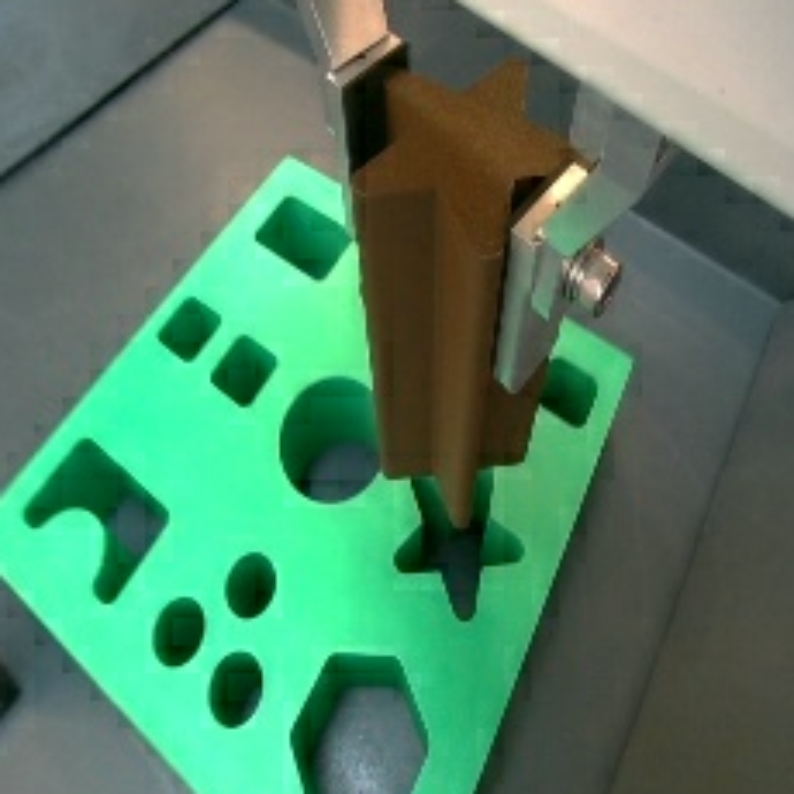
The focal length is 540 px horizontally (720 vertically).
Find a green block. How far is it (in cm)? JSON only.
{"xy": [243, 633], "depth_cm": 22.3}
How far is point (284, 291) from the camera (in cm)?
30.0
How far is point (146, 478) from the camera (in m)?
0.253
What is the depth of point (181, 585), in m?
0.232
